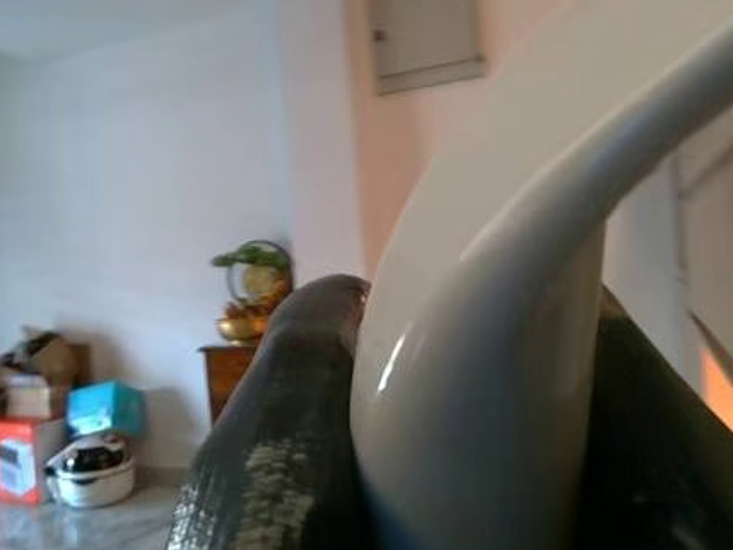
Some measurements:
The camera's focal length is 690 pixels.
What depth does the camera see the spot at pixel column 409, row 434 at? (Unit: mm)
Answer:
About 56 millimetres.
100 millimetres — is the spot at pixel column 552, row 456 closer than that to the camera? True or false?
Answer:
True.
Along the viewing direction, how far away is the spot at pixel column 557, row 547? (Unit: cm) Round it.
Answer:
About 6 centimetres.
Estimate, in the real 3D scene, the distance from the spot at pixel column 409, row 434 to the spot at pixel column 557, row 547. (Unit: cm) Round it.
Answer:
About 2 centimetres.
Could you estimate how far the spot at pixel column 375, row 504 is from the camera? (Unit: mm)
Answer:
About 59 millimetres.
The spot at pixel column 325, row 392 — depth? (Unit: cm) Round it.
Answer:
About 6 centimetres.
